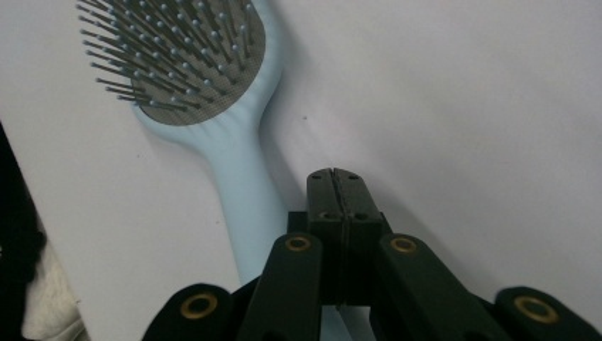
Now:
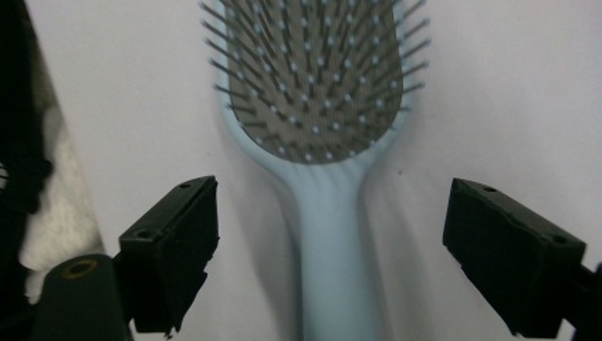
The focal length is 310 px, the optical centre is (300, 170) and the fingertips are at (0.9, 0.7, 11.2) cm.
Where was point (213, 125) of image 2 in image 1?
[140, 132]
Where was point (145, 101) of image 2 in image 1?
[82, 132]
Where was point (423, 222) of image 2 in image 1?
[336, 150]
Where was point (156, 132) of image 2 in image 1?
[94, 153]
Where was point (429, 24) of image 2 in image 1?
out of view
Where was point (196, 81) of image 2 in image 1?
[118, 105]
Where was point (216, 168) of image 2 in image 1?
[146, 165]
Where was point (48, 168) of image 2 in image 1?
[41, 239]
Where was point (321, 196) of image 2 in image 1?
[218, 141]
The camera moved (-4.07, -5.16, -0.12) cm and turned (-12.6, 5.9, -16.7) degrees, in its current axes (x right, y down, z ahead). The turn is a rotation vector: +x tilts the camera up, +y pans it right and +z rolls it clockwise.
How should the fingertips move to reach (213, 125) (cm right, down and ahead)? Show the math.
In image 1: (140, 132)
Lens distortion: small
With the camera's turn undone = (140, 132) rotated by (12.6, -5.9, 16.7) degrees = (115, -1)
Shift in y = -1 - 125 = -126 px
Pixels from centre = -1 - 170 = -171 px
Depth = (focal length * move down - pixels from centre * move ahead) / shift = (310 * (-5.16) - (-171) * (-0.12)) / (-126) = (-1599.6 - 20.52) / (-126) = -1620.12 / (-126) = 12.9 cm
Right of the camera = (x - centre x) * depth / focal length = (213 - 300) * 12.9 / 310 = -3.6 cm
Down from the camera = (y - centre y) * depth / focal length = (125 - 170) * 12.9 / 310 = -1.9 cm
From the fingertips = (right, down, depth) - fingertips = (-3.6, -1.9, 12.9) - (0.9, 0.7, 11.2) = (-4.5, -2.6, 1.7) cm
Between the fingers? no
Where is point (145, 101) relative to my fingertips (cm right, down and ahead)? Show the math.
In image 1: (82, 132)
Lens distortion: small
With the camera's turn undone = (82, 132) rotated by (12.6, -5.9, 16.7) degrees = (45, -25)
Shift in y = -25 - 101 = -126 px
Pixels from centre = -25 - 170 = -195 px
Depth = (focal length * move down - pixels from centre * move ahead) / shift = (310 * (-5.16) - (-195) * (-0.12)) / (-126) = (-1599.6 - 23.4) / (-126) = -1623 / (-126) = 12.9 cm
Right of the camera = (x - centre x) * depth / focal length = (145 - 300) * 12.9 / 310 = -6.5 cm
Down from the camera = (y - centre y) * depth / focal length = (101 - 170) * 12.9 / 310 = -2.9 cm
From the fingertips = (right, down, depth) - fingertips = (-6.5, -2.9, 12.9) - (0.9, 0.7, 11.2) = (-7.4, -3.6, 1.7) cm
Between the fingers? no
